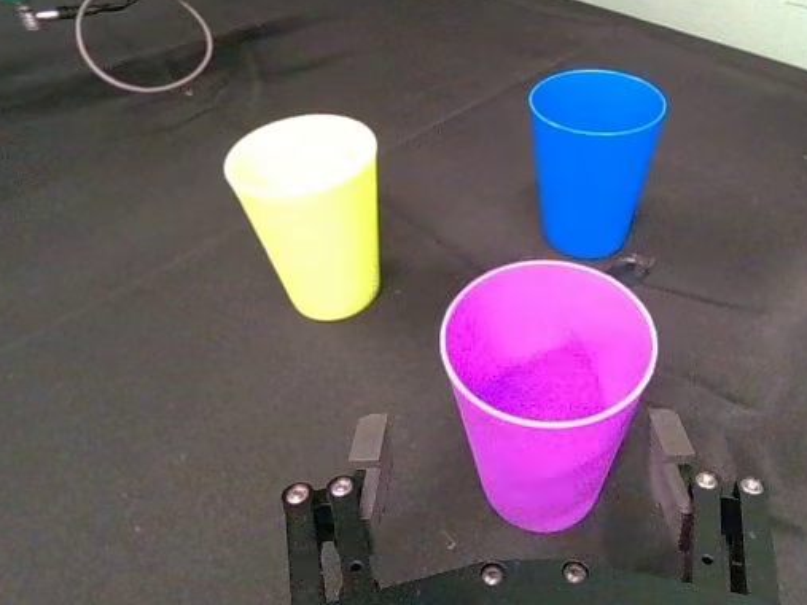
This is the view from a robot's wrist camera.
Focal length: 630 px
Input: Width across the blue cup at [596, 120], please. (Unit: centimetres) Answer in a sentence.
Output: Edge to edge, the blue cup at [596, 120] spans 5.2 centimetres.
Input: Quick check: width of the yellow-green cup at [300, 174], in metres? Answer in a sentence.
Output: To fit around the yellow-green cup at [300, 174], the fingers should spread 0.053 metres.
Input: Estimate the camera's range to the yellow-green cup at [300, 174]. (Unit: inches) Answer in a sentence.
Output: The z-distance from the camera to the yellow-green cup at [300, 174] is 11.5 inches.
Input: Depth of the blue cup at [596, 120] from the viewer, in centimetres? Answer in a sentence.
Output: The distance from the camera to the blue cup at [596, 120] is 33.2 centimetres.
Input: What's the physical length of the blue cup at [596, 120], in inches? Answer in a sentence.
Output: The estimate for the length of the blue cup at [596, 120] is 3.8 inches.
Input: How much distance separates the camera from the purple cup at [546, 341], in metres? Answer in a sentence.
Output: The purple cup at [546, 341] appears at a camera distance of 0.228 metres.
